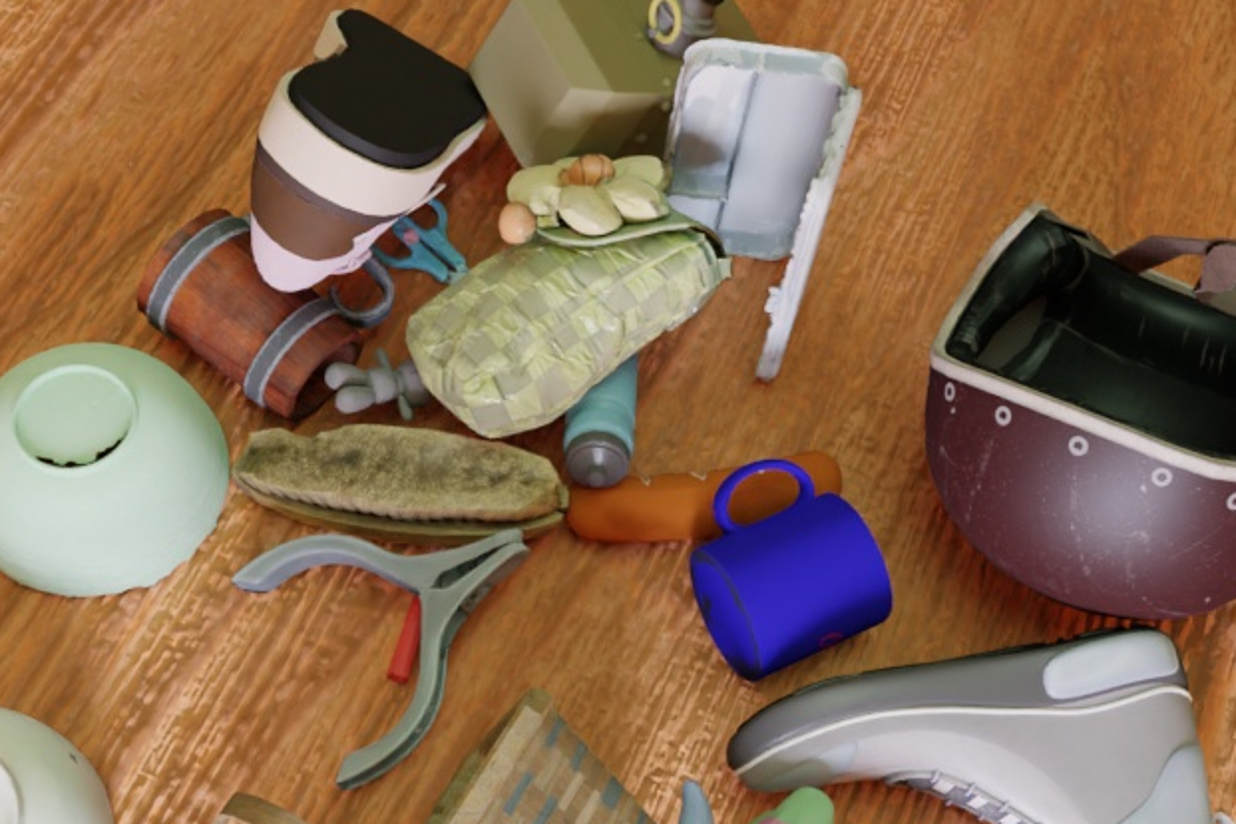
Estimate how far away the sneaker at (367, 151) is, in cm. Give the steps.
Edges: (435, 51), (262, 279)
True span across the line of sight ≈ 16.7 cm
Apparent span = √((435 - 262)² + (279 - 51)²) = 286 px
Focal length ≈ 1830 px
Depth = focal length · true span / apparent span = 1830 · 16.7 / 286 = 106.9 cm
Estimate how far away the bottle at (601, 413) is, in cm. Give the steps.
Edges: (622, 363), (616, 485)
True span across the line of sight ≈ 7.1 cm
Apparent span = √((622 - 616)² + (485 - 363)²) = 122 px
Depth = focal length · true span / apparent span = 1830 · 7.1 / 122 = 106.5 cm
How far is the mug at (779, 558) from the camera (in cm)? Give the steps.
Edges: (737, 468), (821, 651)
True span across the line of sight ≈ 11.1 cm
Apparent span = √((821 - 737)² + (651 - 468)²) = 201 px
Depth = focal length · true span / apparent span = 1830 · 11.1 / 201 = 101.1 cm
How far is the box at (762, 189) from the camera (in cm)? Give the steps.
Edges: (846, 69), (755, 370)
True span across the line of sight ≈ 18.1 cm
Apparent span = √((846 - 755)² + (370 - 69)²) = 314 px
Depth = focal length · true span / apparent span = 1830 · 18.1 / 314 = 105.5 cm
